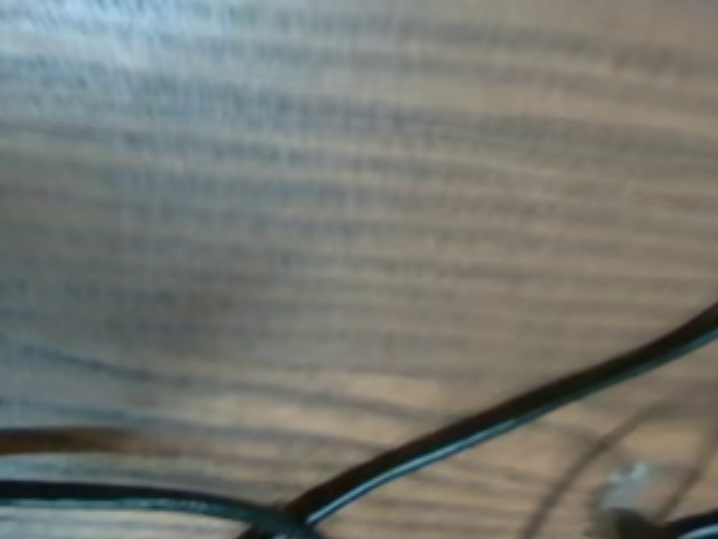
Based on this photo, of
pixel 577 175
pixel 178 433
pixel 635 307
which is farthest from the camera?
pixel 635 307

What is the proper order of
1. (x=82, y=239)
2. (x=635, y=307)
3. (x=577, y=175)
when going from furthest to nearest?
(x=635, y=307)
(x=577, y=175)
(x=82, y=239)

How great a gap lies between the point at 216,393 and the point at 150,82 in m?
0.061

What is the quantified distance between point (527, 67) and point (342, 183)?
0.149 ft

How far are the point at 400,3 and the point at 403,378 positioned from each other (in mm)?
78

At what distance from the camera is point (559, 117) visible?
17.6 centimetres

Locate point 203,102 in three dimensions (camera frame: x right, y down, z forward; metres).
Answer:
(-0.027, -0.028, 0.137)

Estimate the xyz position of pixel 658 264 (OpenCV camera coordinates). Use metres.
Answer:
(0.072, -0.001, 0.206)

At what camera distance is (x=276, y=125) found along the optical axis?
14.6 cm

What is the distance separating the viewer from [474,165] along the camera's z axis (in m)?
0.170

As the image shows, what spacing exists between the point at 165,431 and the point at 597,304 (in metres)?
0.106

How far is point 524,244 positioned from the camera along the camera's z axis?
184mm

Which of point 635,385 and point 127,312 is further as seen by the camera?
point 635,385

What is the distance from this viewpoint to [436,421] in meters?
0.189

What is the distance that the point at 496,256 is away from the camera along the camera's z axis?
7.12 inches

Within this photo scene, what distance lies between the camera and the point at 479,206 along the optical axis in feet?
0.571

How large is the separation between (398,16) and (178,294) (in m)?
0.064

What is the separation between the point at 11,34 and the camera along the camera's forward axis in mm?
119

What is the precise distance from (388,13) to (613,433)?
0.129 meters

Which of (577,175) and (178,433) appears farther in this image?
(577,175)

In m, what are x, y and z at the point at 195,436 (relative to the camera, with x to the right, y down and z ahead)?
(-0.032, 0.033, 0.160)

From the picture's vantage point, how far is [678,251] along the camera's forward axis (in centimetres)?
20.8

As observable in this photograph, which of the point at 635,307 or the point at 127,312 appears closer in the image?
the point at 127,312
